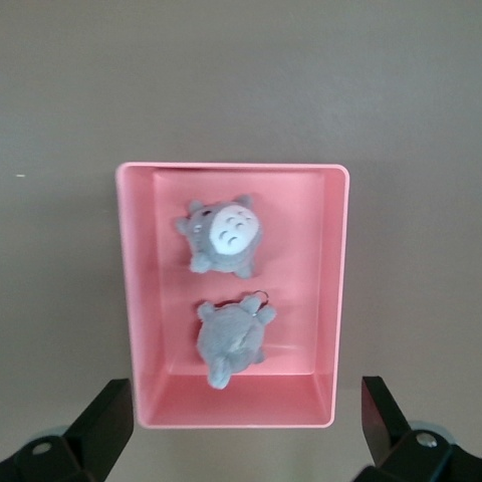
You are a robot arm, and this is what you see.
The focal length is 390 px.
forward gap from fingertips along the approach axis to the toy @ (222, 231) (metres): 0.286
forward gap from fingertips along the approach axis to the pink bin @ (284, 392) (metres): 0.355
gripper-frame up/down to the pink bin (metres; positive means up): -0.190
the toy @ (222, 231) L-R distance from jaws (metres; use signs: + is right): -0.043
side offset from the fingertips to the pink bin (metres; count right as positive): +0.031
